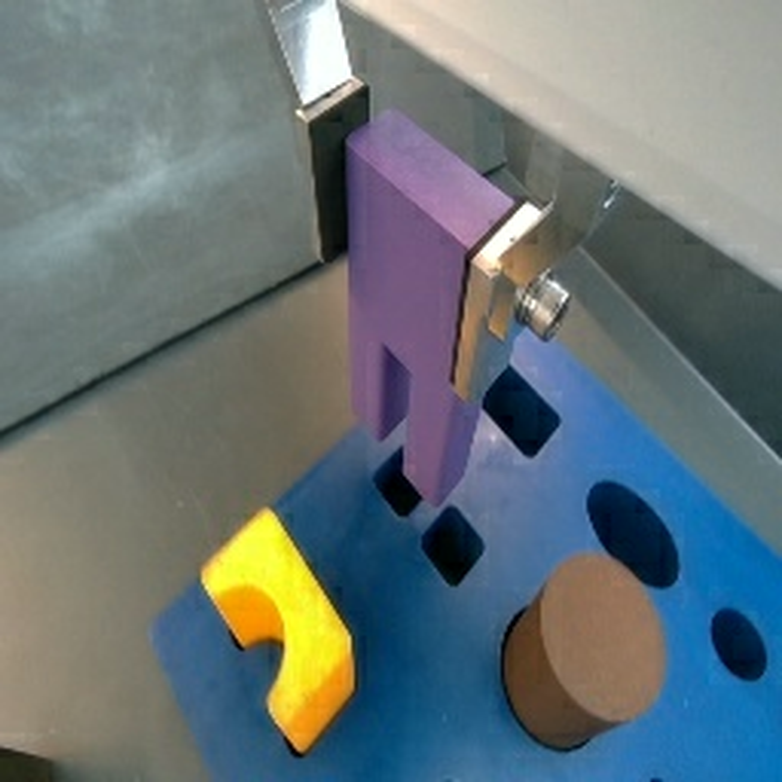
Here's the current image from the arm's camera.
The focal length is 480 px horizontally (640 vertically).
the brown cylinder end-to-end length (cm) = 6.1
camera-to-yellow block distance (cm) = 15.9
